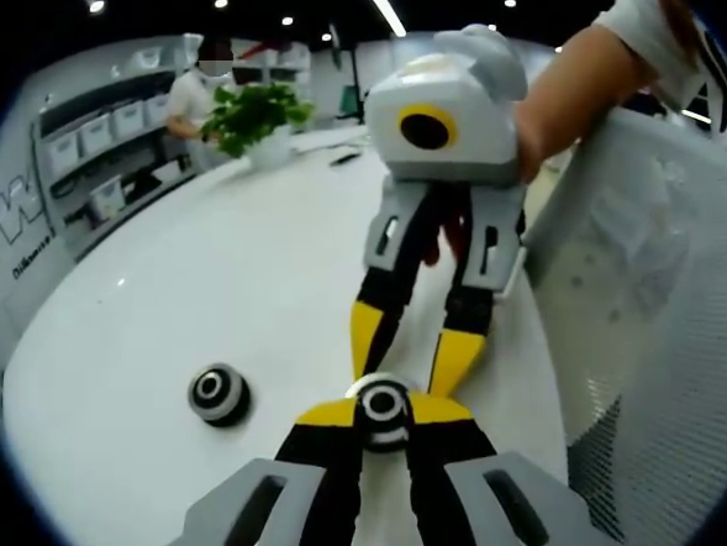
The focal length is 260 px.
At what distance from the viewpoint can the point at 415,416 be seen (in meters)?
0.09

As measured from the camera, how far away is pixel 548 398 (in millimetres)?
118

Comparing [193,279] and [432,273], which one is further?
[193,279]

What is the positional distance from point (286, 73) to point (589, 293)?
185.54 inches

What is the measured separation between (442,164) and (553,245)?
0.604ft

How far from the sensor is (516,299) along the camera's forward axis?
7.48 inches

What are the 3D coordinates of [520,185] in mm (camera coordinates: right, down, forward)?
(83, -47, 117)

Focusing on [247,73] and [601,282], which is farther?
[247,73]

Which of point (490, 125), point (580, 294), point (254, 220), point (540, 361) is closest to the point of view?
point (490, 125)

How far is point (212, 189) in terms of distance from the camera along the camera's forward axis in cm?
67.6

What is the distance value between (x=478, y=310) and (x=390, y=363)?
0.07 metres

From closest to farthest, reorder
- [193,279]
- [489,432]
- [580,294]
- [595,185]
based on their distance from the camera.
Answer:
[489,432] < [595,185] < [193,279] < [580,294]

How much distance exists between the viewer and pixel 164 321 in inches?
8.55

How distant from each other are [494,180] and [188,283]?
1.071ft

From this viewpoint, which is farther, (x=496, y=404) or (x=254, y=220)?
(x=254, y=220)

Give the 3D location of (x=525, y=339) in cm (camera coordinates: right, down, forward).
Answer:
(11.5, 4.7, 15.7)

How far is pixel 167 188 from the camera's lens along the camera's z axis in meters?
1.93

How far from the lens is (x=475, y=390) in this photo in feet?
0.44

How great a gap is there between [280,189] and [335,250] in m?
0.31

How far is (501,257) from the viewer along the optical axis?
116 millimetres

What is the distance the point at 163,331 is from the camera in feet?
0.67

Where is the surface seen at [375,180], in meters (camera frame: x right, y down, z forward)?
(0.022, -0.172, 0.470)

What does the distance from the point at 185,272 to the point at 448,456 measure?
0.35m
